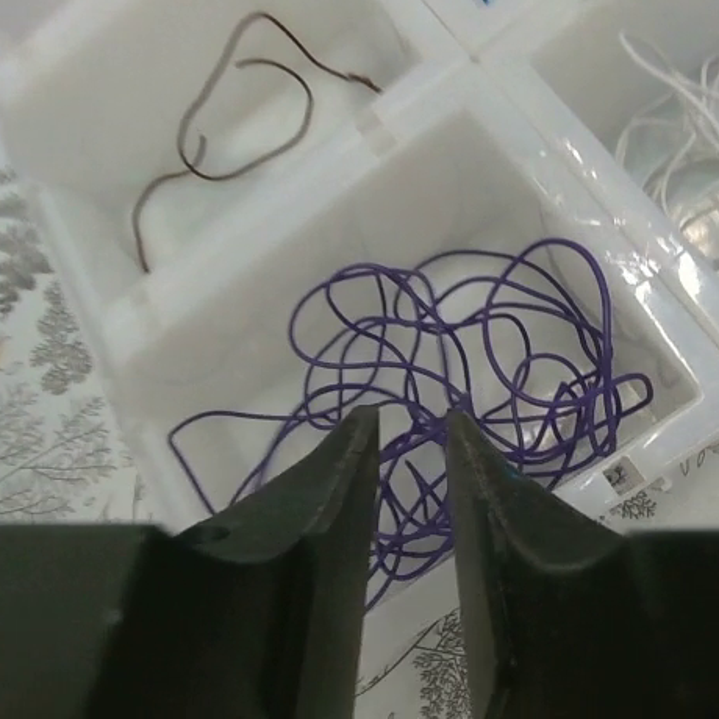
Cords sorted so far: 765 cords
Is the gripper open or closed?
Slightly open.
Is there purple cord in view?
Yes, there is.
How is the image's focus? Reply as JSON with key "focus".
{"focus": "somewhat soft"}
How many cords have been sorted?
765 cords
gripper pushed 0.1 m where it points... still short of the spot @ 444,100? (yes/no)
no
